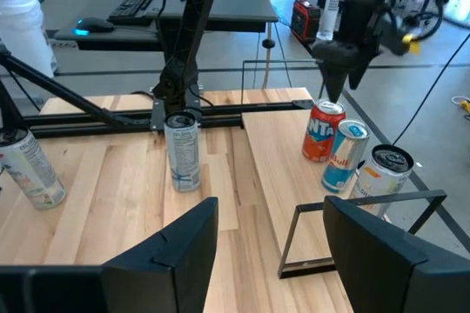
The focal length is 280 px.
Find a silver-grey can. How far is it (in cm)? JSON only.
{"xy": [12, 143], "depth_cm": 42.3}
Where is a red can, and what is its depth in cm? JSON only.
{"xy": [328, 113], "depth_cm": 51.2}
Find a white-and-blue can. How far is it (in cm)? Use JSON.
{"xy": [352, 130], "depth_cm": 45.4}
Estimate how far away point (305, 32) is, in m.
3.375
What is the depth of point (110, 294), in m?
0.038
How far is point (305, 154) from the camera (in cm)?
59.0
